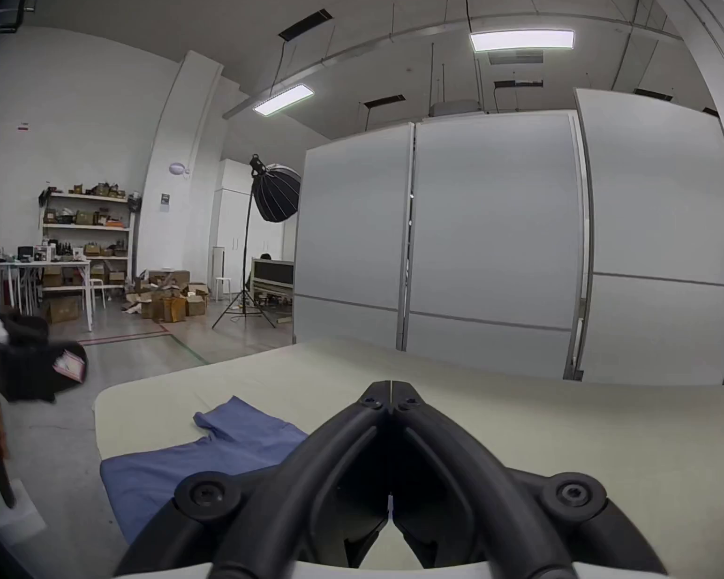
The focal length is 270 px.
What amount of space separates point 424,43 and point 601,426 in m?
6.42

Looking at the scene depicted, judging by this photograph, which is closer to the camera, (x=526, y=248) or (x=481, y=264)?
(x=526, y=248)

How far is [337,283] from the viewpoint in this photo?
6.154ft

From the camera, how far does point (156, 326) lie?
271.7cm

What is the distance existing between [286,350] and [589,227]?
1.59 metres

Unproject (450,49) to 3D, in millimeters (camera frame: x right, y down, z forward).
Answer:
(1721, -5037, 3863)

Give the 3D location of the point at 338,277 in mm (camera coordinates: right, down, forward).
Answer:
(-163, -84, 1868)

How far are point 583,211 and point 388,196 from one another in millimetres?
1166

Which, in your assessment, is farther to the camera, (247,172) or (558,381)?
(247,172)

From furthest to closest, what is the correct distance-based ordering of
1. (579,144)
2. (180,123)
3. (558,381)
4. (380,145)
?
(180,123)
(380,145)
(579,144)
(558,381)

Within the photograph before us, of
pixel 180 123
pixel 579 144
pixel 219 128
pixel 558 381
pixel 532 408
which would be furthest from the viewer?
pixel 219 128

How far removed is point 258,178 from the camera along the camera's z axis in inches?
125.01

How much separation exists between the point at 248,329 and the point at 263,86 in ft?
20.56

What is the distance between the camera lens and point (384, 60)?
4.54 meters

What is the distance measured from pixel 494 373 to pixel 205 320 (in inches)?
140.70

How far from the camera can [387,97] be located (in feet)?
19.83

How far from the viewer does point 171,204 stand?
14.193ft

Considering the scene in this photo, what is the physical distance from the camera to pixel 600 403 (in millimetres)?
574

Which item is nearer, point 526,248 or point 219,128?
point 526,248

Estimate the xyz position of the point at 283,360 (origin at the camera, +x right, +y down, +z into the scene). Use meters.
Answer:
(-0.311, 0.278, 1.005)

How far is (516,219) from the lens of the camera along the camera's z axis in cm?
122.2

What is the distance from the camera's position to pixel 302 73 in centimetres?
382.2

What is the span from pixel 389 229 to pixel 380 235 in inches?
3.01
